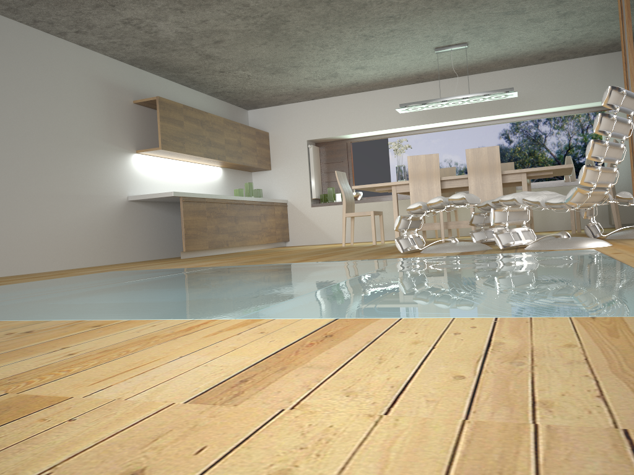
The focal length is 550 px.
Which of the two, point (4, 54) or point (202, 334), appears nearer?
point (202, 334)

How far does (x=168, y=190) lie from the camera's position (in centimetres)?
740

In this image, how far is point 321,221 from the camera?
9250 mm

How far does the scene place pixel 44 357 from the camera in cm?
112

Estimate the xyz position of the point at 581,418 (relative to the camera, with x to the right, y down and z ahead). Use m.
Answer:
(0.28, 0.21, 0.59)

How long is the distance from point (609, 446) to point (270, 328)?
33.9 inches

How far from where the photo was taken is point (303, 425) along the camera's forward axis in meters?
0.62

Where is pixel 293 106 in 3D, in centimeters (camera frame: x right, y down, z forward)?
(-41, -198, 942)

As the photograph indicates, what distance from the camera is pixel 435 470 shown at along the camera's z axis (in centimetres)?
49

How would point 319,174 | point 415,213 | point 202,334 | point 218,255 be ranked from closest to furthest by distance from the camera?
point 202,334 < point 415,213 < point 218,255 < point 319,174

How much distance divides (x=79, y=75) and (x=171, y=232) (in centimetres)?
232

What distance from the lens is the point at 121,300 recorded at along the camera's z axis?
2131mm

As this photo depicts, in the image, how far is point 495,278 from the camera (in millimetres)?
2054

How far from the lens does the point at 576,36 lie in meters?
6.88

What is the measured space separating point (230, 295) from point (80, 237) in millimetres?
4428

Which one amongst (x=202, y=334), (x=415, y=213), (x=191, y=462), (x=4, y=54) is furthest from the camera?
(x=4, y=54)

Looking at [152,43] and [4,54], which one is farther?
[152,43]

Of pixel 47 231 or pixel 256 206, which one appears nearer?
pixel 47 231

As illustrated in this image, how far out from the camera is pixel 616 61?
7.67m

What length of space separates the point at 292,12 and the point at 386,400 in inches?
212

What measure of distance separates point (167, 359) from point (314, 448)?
0.54 metres

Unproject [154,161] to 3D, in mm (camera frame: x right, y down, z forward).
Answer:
(-2120, -783, 7160)

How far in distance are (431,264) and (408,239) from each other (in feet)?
4.20
